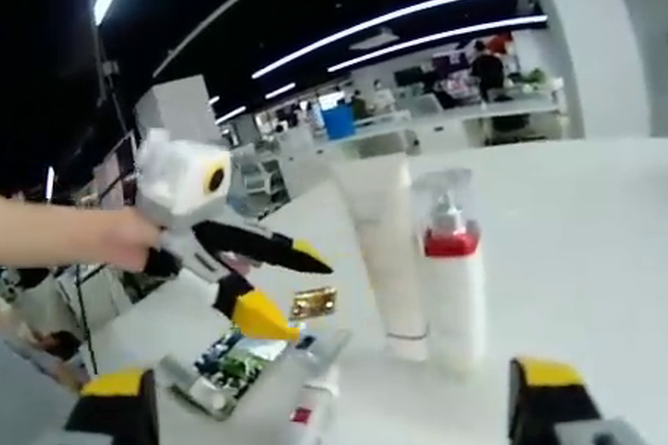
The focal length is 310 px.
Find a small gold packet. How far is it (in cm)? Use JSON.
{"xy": [310, 303], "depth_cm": 41.7}
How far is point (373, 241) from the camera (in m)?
0.228
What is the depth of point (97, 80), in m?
0.433
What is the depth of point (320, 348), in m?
0.320
